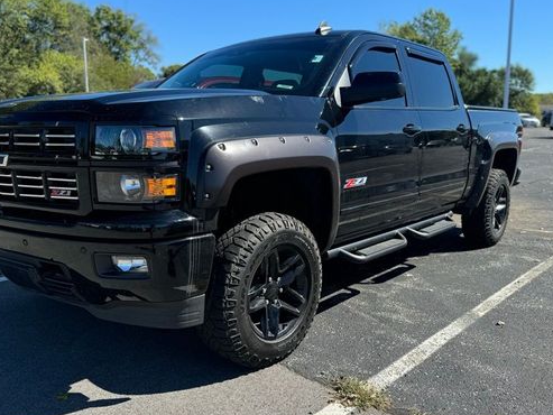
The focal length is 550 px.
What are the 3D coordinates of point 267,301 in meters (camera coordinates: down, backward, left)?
(0.55, -3.22, 0.05)

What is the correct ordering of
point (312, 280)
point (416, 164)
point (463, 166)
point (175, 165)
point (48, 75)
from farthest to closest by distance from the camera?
1. point (48, 75)
2. point (463, 166)
3. point (416, 164)
4. point (312, 280)
5. point (175, 165)

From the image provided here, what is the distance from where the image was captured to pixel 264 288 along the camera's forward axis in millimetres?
3170

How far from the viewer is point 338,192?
3.54 m

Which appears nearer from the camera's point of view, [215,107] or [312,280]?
[215,107]

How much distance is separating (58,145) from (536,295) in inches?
155

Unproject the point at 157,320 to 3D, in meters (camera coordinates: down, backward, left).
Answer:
(0.56, -2.72, 0.60)

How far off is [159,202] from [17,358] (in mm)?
1579

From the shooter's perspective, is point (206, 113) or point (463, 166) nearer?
point (206, 113)

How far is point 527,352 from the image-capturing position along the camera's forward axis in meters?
3.52

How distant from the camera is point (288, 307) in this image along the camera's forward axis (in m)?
3.35

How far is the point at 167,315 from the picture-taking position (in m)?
2.70

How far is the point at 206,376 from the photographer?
3.15 metres

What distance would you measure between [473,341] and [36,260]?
278cm

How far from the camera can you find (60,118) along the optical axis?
2730 millimetres

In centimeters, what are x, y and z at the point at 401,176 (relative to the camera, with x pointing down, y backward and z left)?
(-24, -428, -96)

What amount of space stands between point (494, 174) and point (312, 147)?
369 cm

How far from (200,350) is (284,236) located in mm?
1002

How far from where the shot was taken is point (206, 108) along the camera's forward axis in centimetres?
277

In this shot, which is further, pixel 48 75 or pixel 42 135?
pixel 48 75

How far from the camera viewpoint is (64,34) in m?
51.2

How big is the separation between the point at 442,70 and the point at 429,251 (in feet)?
6.53

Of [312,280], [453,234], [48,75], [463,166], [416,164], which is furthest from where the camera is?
[48,75]
